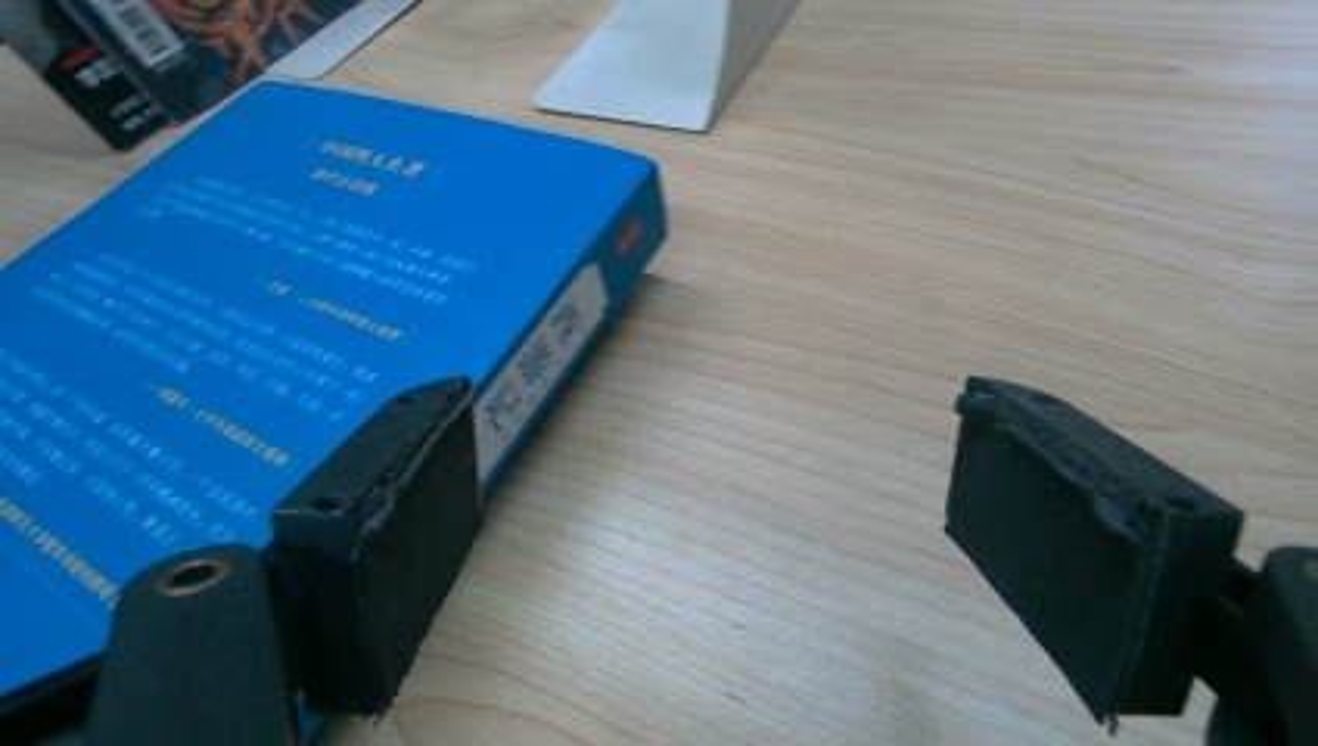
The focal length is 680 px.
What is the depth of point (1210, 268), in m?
0.182
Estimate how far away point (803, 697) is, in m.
0.138
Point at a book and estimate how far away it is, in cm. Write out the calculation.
Location: (60, 54)
Endpoints: (57, 90), (99, 48)
Span in pixels = √((99 - 57)² + (90 - 48)²) = 59 px
Actual span ≈ 2.7 cm
Distance from the camera = focal length · actual span / span in pixels = 680 · 2.7 / 59 = 31.1 cm
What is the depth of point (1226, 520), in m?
0.061
